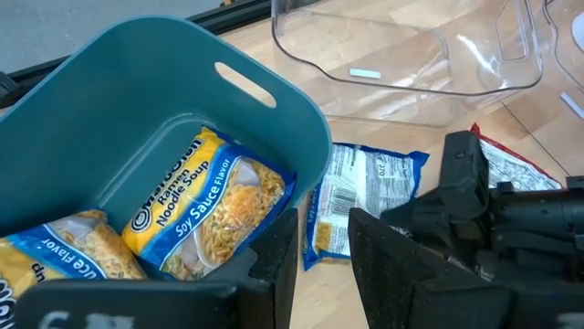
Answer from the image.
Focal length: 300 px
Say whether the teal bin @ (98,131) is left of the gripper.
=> Yep.
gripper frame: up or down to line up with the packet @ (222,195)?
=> Down.
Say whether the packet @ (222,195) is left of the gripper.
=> Yep.
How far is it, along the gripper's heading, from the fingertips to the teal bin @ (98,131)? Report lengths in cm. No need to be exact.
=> 15 centimeters.
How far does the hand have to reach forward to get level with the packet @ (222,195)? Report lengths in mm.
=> 148 millimeters.
